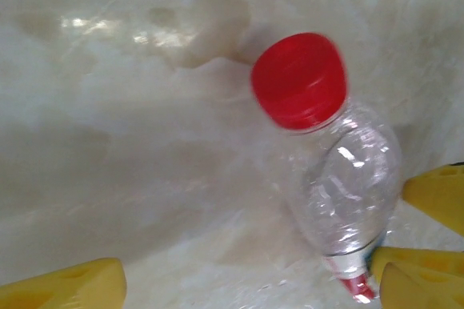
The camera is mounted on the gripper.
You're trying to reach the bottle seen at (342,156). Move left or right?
right
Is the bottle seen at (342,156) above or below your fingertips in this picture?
above
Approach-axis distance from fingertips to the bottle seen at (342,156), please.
5.0 centimeters
